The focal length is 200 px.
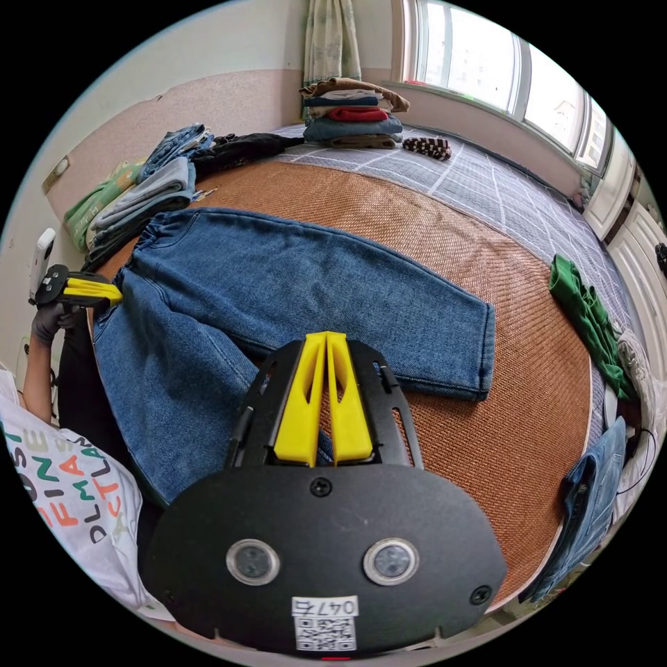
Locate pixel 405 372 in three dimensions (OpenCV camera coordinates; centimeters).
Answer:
(9.5, 4.3, 25.0)

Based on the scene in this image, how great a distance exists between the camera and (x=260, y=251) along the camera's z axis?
1.179ft

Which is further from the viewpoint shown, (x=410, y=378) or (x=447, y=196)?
(x=447, y=196)

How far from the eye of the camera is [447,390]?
0.245m

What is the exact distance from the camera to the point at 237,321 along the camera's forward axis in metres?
0.267

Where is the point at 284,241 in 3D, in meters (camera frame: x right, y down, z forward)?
(-0.104, -0.206, 0.369)

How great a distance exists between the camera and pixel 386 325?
0.285 meters

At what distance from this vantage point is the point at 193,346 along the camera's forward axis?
0.713 feet

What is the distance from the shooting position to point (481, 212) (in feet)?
1.591

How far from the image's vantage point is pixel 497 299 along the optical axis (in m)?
0.329

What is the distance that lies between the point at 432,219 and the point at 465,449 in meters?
0.544

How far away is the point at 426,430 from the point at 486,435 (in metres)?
0.108

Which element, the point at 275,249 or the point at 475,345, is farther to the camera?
the point at 275,249

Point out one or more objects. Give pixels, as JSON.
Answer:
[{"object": "green garment", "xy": [587, 319]}]

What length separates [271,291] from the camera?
311 mm

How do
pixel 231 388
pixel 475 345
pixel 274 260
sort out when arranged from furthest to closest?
pixel 274 260
pixel 475 345
pixel 231 388

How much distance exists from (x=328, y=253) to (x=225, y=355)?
25.1 centimetres

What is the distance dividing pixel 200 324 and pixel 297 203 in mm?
424
